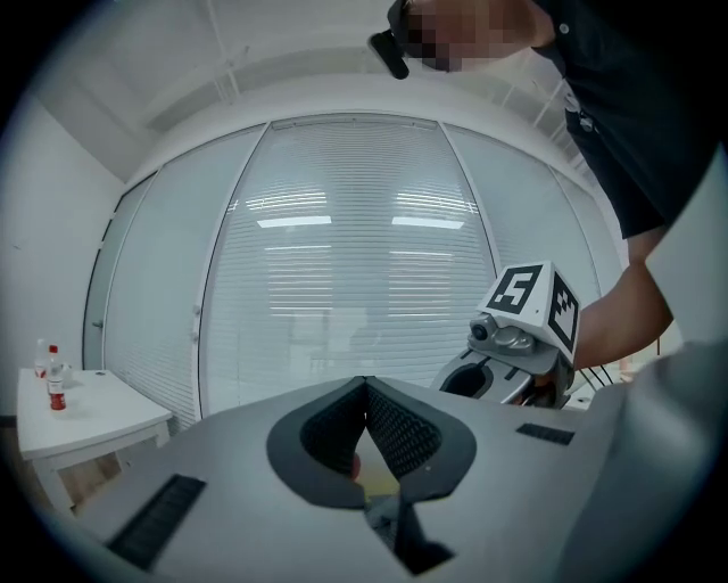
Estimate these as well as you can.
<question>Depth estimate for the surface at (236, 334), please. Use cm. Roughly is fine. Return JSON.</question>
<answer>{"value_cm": 49}</answer>
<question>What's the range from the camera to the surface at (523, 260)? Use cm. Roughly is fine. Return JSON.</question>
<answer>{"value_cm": 59}</answer>
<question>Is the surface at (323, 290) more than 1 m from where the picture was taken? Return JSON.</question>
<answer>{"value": false}</answer>
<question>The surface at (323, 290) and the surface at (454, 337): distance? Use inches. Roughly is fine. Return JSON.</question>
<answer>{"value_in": 18}</answer>
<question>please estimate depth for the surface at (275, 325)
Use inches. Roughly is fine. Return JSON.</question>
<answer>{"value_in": 20}</answer>
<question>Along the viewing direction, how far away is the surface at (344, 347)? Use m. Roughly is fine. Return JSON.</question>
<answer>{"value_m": 0.49}</answer>
